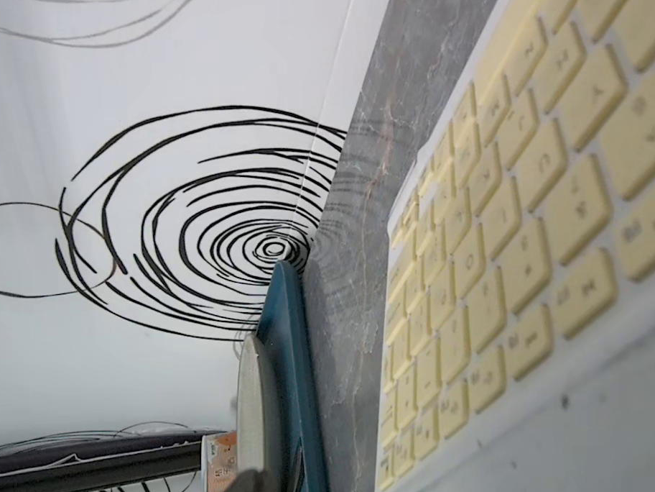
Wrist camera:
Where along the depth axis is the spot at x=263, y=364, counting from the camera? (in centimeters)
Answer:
47.4 cm
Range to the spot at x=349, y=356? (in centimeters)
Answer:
30.2 cm
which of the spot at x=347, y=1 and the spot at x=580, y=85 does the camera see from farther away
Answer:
The spot at x=347, y=1
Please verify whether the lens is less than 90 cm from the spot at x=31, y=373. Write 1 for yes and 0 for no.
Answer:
1
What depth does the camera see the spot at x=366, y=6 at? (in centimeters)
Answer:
28.7 cm
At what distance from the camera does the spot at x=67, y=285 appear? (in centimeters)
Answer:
48.0 cm
